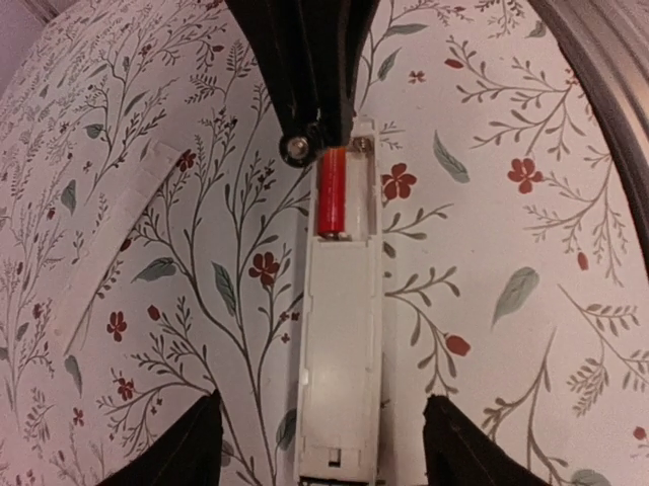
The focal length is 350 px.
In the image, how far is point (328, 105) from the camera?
0.286 feet

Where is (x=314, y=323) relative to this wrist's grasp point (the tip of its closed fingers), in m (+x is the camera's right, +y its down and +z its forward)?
(-0.003, -0.022, 0.026)

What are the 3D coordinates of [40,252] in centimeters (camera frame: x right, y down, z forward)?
(-21.7, 1.1, 20.5)

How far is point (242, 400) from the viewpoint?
14.0 cm

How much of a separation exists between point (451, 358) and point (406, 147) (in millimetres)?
100

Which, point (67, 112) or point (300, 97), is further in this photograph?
point (67, 112)

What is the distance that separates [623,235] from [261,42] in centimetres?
17.2

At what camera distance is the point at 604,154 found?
5.35 inches

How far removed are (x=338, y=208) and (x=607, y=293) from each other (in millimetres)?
128

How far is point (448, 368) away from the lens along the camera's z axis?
126 millimetres

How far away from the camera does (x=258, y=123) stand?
0.618 feet

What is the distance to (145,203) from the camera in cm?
18.7

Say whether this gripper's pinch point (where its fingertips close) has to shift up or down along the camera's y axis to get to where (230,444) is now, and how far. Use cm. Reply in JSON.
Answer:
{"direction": "down", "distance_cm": 4.1}

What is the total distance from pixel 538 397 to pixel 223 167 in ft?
0.63

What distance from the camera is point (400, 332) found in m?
0.14

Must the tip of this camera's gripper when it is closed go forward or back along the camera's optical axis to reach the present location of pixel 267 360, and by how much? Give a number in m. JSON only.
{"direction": "forward", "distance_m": 0.050}

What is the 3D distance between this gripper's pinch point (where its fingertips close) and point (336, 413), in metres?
0.02

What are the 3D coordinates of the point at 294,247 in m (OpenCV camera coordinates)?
(-0.013, 0.004, 0.158)

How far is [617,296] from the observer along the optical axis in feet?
0.38

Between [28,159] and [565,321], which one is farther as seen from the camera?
[28,159]

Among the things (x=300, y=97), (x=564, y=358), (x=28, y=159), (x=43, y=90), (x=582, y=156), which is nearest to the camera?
(x=300, y=97)

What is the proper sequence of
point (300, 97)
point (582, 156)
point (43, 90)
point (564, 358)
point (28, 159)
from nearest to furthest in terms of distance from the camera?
point (300, 97) < point (564, 358) < point (582, 156) < point (28, 159) < point (43, 90)

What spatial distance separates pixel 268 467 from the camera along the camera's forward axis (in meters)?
0.13

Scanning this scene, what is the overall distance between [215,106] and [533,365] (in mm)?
222

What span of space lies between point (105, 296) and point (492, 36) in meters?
0.28

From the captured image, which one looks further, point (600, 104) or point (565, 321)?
point (600, 104)

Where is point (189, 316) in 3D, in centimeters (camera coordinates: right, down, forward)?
(-6.5, 3.8, 15.9)
